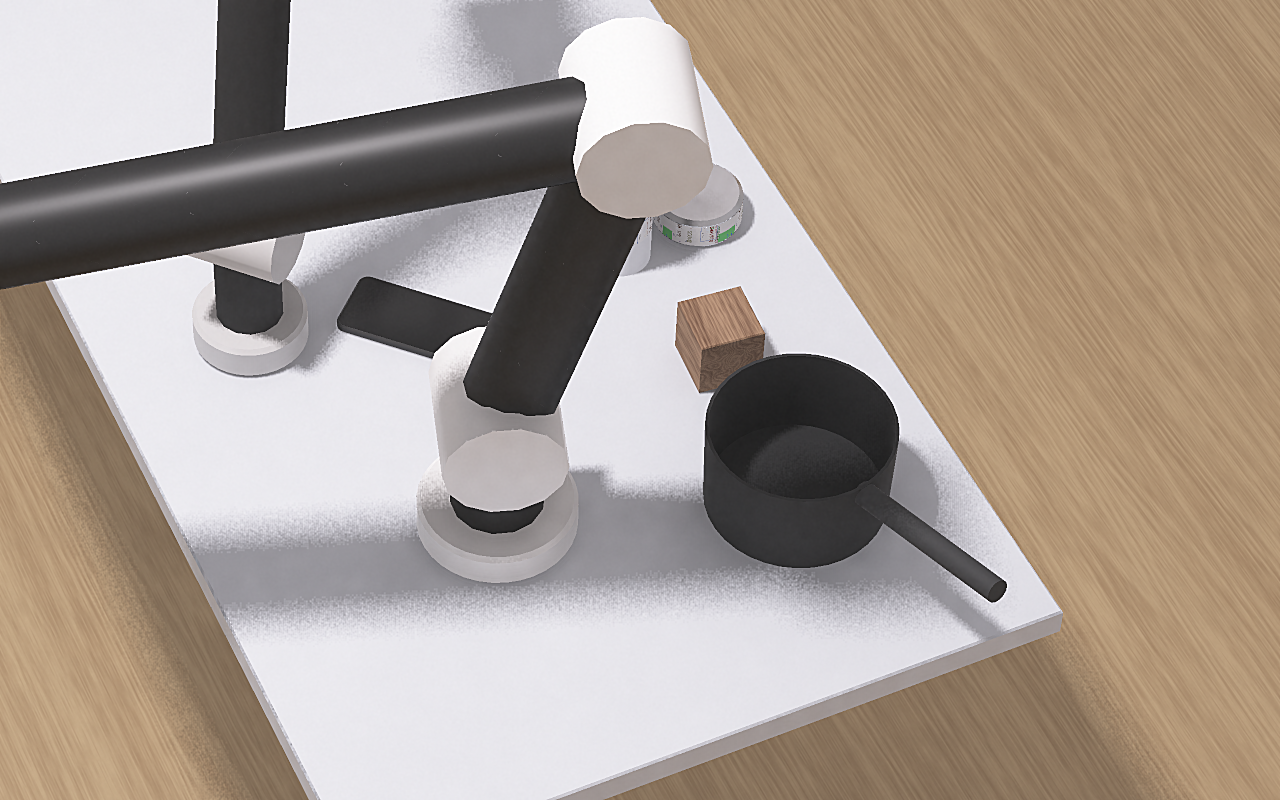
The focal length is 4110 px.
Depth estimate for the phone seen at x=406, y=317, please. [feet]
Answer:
12.4 feet.
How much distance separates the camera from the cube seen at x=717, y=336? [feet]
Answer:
12.1 feet.
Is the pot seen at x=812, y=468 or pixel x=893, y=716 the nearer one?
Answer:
The pot seen at x=812, y=468.
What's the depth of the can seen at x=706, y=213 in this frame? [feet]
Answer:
12.6 feet.
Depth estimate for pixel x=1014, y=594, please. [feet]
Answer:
11.8 feet.
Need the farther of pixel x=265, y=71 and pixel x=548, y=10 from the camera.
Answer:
Pixel x=548, y=10.
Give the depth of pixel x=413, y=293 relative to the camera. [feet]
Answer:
12.4 feet.
